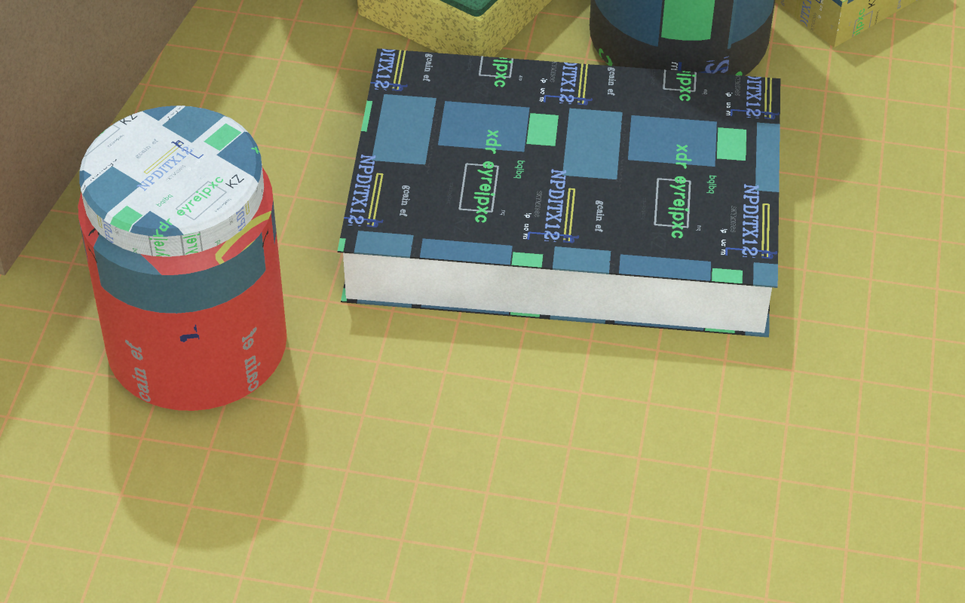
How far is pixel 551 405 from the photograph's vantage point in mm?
852

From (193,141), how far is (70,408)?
130mm

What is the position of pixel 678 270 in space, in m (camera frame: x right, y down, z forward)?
(0.080, -0.012, 0.856)

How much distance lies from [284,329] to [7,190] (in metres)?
0.132

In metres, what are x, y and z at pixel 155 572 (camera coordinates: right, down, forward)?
(-0.124, 0.103, 0.798)

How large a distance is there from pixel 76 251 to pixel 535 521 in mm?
240

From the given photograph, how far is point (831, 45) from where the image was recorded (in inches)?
39.00

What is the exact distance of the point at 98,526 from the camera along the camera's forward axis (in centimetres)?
81.2

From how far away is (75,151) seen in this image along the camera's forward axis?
0.927 m

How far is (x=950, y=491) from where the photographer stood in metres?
0.826

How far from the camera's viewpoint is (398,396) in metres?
0.854

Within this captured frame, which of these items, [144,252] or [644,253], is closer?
[144,252]

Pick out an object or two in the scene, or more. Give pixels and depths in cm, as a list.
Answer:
- jar [183,257]: 77.8 cm

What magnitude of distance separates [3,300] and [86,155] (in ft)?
0.398

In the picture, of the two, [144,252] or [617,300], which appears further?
[617,300]

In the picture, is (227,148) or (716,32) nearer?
(227,148)

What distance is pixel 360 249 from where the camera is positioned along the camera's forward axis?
0.862 metres

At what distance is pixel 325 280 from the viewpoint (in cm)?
89.4
